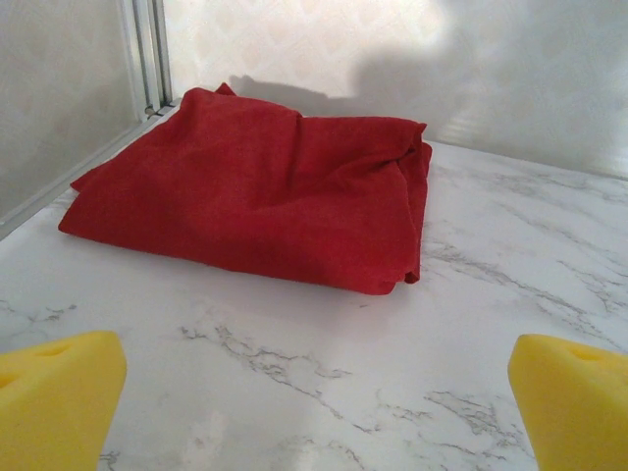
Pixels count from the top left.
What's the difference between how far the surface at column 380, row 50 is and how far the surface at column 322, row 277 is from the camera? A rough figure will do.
about 185 millimetres
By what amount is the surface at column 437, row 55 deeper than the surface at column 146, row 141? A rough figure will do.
about 99 millimetres
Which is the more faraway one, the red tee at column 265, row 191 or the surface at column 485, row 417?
the red tee at column 265, row 191
